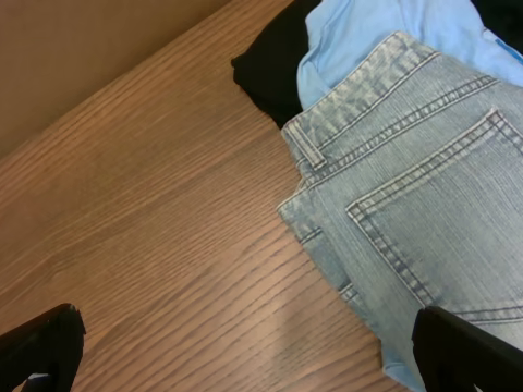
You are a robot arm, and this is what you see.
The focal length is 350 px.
The gap between the jaw tips and the black garment at column 267, row 71 is about 11in.
To reach the denim shorts at column 447, row 218, the hand has to go right.
The remaining forward travel before the fingers are even with the denim shorts at column 447, row 218 is 6in.
The gripper is lined up with the sky-blue garment at column 359, row 32 once it moves 4in to the right and 3in up.
The gripper's remaining advance to be level with the sky-blue garment at column 359, row 32 is 11in.
